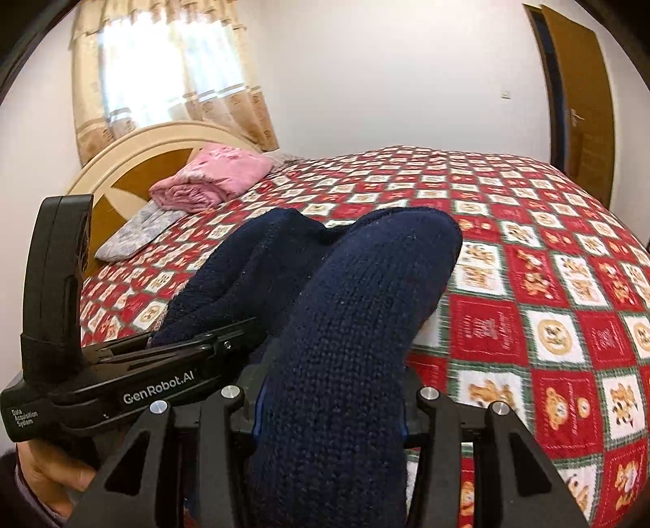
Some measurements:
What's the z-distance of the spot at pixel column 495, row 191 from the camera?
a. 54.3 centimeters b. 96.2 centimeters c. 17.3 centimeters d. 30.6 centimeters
a
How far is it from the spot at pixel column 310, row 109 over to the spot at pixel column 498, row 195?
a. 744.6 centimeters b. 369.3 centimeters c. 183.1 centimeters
c
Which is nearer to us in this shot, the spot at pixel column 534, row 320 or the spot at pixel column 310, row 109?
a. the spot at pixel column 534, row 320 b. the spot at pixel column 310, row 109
a
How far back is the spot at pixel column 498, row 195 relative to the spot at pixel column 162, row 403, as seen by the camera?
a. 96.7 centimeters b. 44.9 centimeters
b
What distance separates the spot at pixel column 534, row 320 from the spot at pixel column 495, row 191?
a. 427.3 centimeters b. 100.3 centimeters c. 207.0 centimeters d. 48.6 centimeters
d
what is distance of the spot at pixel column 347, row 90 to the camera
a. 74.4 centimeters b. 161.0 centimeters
b
